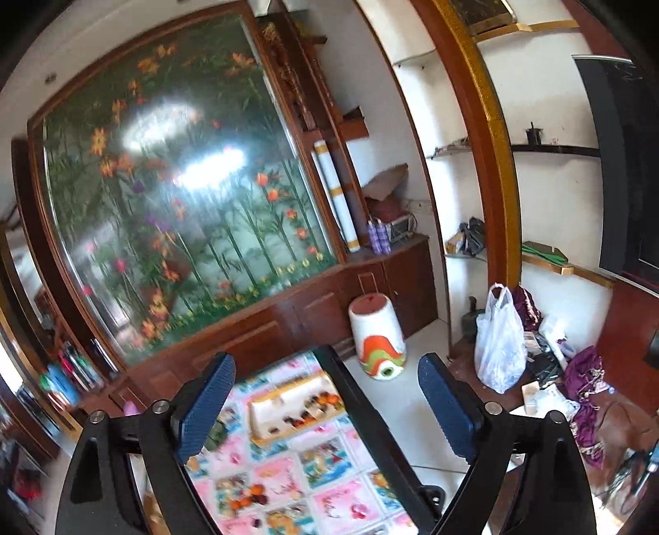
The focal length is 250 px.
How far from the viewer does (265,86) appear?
116.9 cm

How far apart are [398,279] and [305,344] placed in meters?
0.779

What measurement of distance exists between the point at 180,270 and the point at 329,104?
1379 mm

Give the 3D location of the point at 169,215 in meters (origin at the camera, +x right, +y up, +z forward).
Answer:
(-0.912, 0.403, 1.238)

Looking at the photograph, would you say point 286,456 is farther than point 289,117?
No

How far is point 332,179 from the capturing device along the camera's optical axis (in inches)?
61.73

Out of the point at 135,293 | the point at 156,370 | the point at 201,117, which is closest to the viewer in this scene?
the point at 201,117

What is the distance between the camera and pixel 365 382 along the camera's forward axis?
61.06 inches

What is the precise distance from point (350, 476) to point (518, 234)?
3.605ft

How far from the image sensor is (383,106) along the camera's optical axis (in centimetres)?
134.4

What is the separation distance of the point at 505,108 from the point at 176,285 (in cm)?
195.1

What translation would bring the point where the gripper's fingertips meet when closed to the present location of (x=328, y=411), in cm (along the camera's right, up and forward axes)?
(0.6, -34.7, 56.3)

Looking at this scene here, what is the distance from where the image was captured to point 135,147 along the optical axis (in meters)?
1.003

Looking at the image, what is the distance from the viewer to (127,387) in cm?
130.4

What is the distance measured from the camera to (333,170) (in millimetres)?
1560

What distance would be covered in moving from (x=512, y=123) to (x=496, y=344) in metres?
0.914

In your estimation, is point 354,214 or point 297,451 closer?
point 297,451

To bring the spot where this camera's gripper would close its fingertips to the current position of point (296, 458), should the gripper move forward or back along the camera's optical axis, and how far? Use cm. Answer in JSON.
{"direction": "forward", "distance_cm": 45.3}

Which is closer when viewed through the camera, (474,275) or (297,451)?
(297,451)

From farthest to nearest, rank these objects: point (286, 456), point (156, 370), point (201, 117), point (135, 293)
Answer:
point (156, 370) > point (135, 293) > point (201, 117) > point (286, 456)

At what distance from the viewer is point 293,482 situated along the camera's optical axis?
1.685 feet

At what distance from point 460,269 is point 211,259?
146.6 cm

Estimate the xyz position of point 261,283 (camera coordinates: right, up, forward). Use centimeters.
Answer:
(-41.9, 0.3, 160.8)

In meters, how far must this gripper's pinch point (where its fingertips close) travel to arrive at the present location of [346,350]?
1.757

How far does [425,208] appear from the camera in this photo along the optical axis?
1.545 m

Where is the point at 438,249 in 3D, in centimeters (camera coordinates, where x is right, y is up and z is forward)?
(77.1, 23.8, 160.7)

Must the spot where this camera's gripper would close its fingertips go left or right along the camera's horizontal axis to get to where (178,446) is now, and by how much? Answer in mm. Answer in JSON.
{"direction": "left", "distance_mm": 47}
